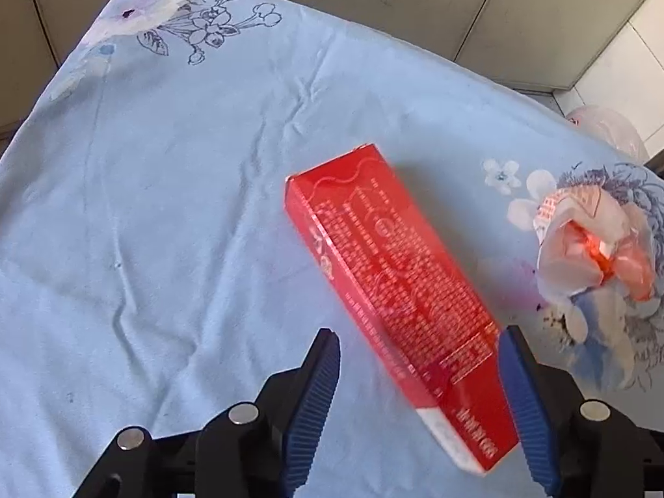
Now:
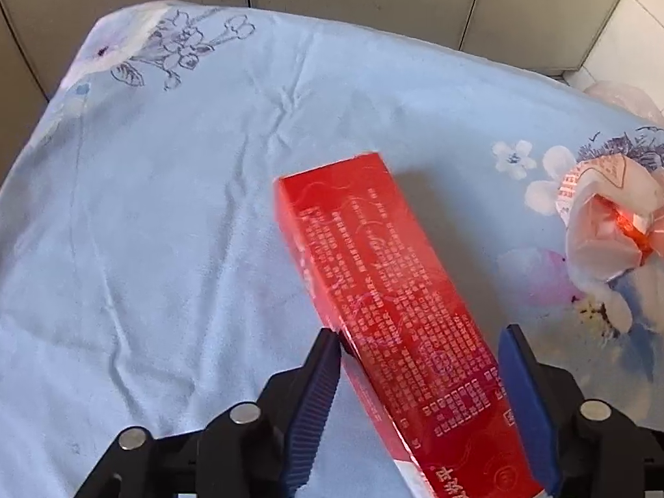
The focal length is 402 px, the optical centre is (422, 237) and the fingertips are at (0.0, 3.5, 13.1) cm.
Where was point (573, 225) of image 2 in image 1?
[547, 243]
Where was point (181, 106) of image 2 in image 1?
[203, 82]
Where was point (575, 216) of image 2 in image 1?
[549, 235]
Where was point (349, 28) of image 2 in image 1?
[369, 33]
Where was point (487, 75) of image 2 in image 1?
[488, 96]
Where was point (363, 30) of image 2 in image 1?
[382, 36]
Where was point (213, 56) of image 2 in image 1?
[239, 39]
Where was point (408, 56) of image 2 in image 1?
[420, 68]
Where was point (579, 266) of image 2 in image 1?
[546, 279]
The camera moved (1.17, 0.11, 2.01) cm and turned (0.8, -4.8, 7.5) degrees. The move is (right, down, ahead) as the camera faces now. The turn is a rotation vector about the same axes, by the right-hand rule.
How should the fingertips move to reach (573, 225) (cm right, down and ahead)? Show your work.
Same point in image 1: (547, 243)
Lens distortion: too large to triangulate
Depth ~ 14.2 cm
Right of the camera ~ 5.7 cm
Down from the camera ~ -0.4 cm
From the fingertips = (right, down, depth) - fingertips = (5.7, -0.4, 14.2) - (0.0, 3.5, 13.1) = (5.7, -3.9, 1.1) cm
Between the fingers? no
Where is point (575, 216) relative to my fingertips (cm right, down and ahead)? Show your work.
Same point in image 1: (549, 235)
Lens distortion: too large to triangulate
Depth ~ 14.1 cm
Right of the camera ~ 5.7 cm
Down from the camera ~ -0.8 cm
From the fingertips = (right, down, depth) - fingertips = (5.7, -0.8, 14.1) - (0.0, 3.5, 13.1) = (5.7, -4.3, 1.0) cm
Between the fingers? no
